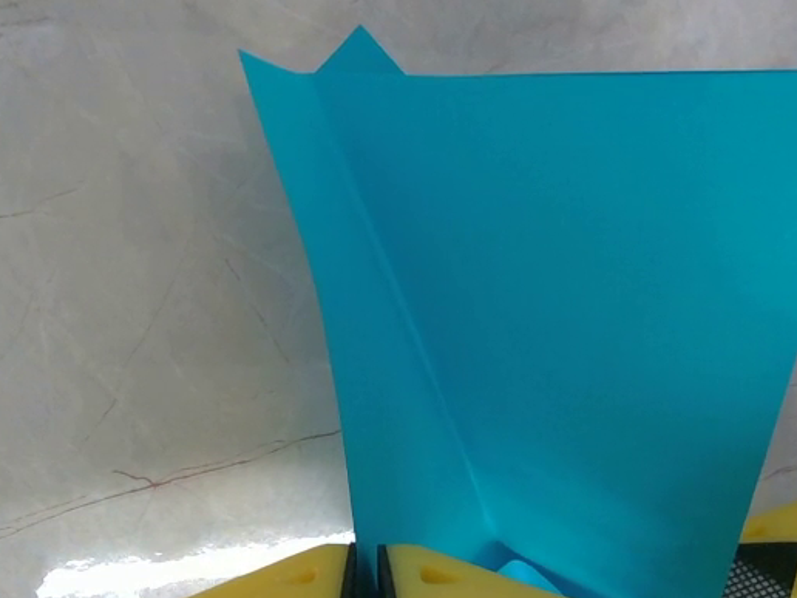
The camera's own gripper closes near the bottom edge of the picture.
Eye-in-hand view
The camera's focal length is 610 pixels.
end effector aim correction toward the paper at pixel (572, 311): 3.2 centimeters right and 3.5 centimeters up
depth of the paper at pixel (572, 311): 9.6 centimeters
